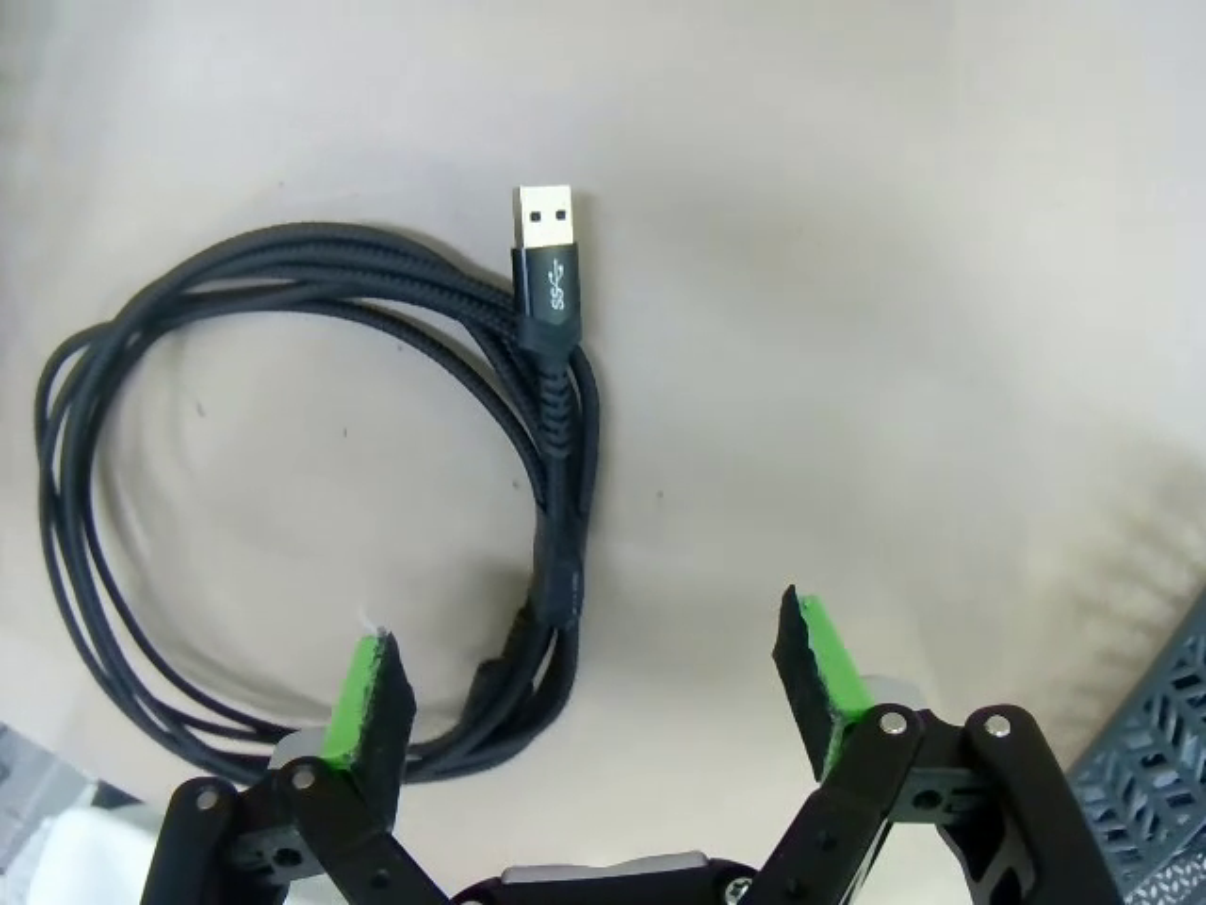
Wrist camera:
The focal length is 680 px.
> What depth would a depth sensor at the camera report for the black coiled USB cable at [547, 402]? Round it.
6 in
